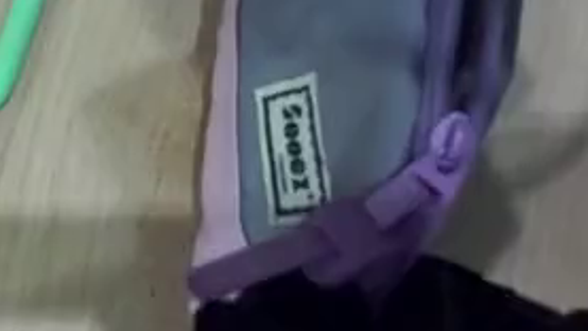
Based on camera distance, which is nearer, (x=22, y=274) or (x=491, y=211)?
(x=22, y=274)

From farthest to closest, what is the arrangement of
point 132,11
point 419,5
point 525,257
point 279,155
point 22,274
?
1. point 525,257
2. point 132,11
3. point 22,274
4. point 279,155
5. point 419,5

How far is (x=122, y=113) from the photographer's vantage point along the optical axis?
0.258m

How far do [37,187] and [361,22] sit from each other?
11.9cm

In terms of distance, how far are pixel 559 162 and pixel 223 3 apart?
0.135m

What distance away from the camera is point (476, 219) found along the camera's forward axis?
0.940 feet

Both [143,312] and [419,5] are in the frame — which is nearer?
[419,5]

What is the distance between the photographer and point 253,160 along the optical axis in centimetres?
21.7

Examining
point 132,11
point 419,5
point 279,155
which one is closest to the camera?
point 419,5

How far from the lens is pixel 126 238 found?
0.251m

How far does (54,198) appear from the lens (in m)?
0.247

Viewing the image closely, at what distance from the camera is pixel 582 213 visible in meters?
0.298

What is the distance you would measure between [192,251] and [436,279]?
102 mm

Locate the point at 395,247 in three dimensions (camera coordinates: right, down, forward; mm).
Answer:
(22, 18, 177)

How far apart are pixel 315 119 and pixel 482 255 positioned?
0.359 feet

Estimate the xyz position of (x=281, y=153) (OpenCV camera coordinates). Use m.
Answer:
(-0.004, -0.003, 0.212)

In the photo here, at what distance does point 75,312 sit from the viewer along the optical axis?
0.794 feet

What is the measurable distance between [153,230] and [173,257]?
0.011 meters

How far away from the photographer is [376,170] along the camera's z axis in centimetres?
18.7

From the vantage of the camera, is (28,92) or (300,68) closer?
(300,68)

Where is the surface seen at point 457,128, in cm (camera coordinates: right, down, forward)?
(3.7, -0.8, 18.7)

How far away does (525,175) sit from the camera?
29.5 centimetres

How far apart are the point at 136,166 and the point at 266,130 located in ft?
0.203
